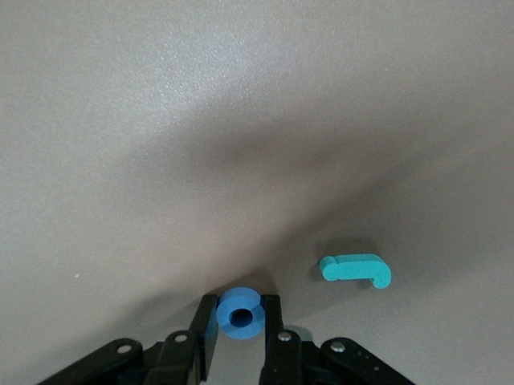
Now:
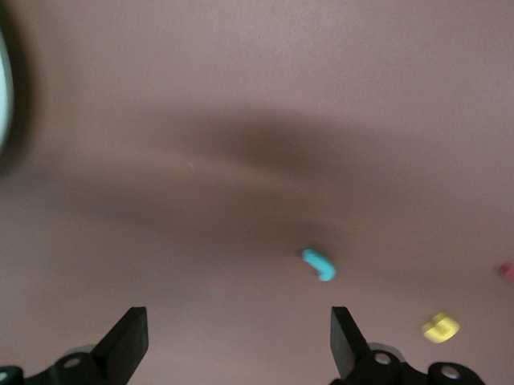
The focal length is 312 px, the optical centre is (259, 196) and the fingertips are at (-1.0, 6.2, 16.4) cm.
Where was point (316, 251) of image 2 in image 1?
[338, 254]
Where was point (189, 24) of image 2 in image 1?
out of view
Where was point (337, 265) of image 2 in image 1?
[386, 257]
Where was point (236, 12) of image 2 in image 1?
out of view
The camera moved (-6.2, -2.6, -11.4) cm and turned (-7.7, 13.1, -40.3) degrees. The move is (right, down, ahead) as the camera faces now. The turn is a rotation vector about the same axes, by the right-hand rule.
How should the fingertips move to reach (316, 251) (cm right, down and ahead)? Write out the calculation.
In image 1: (338, 254)
Lens distortion: small
With the camera's turn undone = (338, 254) rotated by (7.7, -13.1, 40.3) degrees = (230, 226)
Shift in x = 230 - 316 = -86 px
Pixels from centre = 230 - 259 = -29 px
Depth = (focal length · move right - pixels from centre · move ahead) / shift = (312 · (-6.2) - (-29) · (-11.4)) / (-86) = (-1934.4 - 330.6) / (-86) = -2265 / (-86) = 26.3 cm
Right of the camera = (x - centre x) · depth / focal length = (316 - 259) · 26.3 / 312 = 4.8 cm
Down from the camera = (y - centre y) · depth / focal length = (251 - 196) · 26.3 / 312 = 4.6 cm
Offset = (right, down, depth) - fingertips = (4.8, 4.6, 26.3) - (-1.0, 6.2, 16.4) = (5.8, -1.6, 9.9) cm
If I closed now, would that point be between the fingertips? no
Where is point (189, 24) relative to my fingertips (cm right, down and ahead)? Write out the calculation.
In image 1: out of view, so can't triangulate
Estimated depth ≈ 20.4 cm
Right of the camera = (x - centre x) · depth / focal length = (189 - 259) · 20.4 / 312 = -4.6 cm
Down from the camera = (y - centre y) · depth / focal length = (24 - 196) · 20.4 / 312 = -11.2 cm
Offset = (right, down, depth) - fingertips = (-4.6, -11.2, 20.4) - (-1.0, 6.2, 16.4) = (-3.6, -17.4, 4.0) cm
If I closed now, would that point be between the fingertips? no
